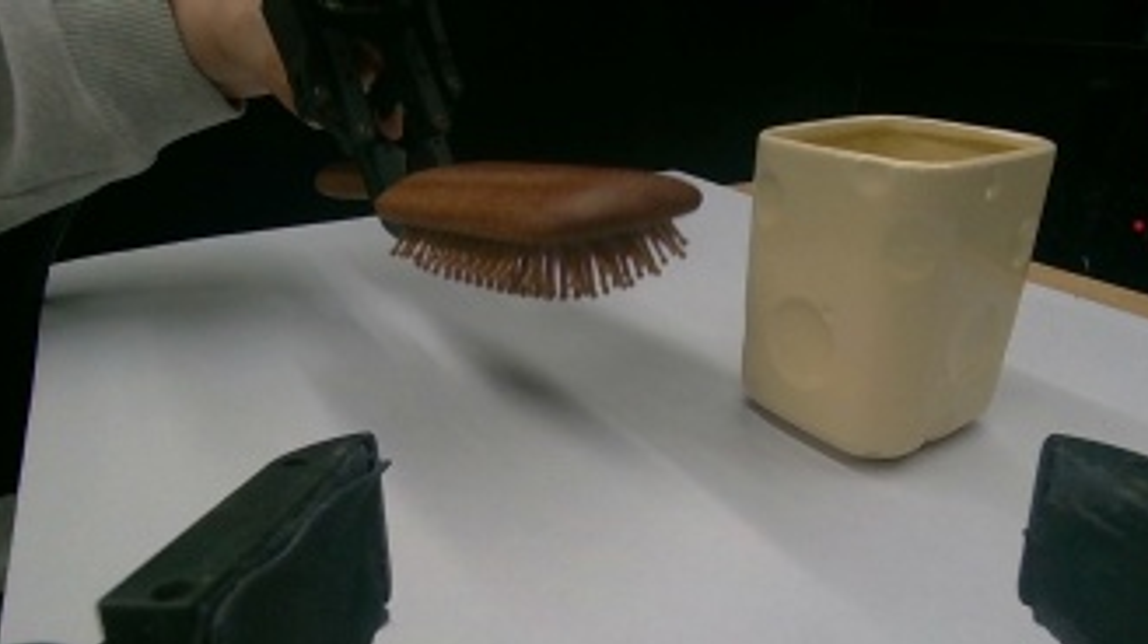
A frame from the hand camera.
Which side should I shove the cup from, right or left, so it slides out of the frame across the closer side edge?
Left.
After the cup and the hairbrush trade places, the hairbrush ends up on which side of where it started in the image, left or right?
Right.
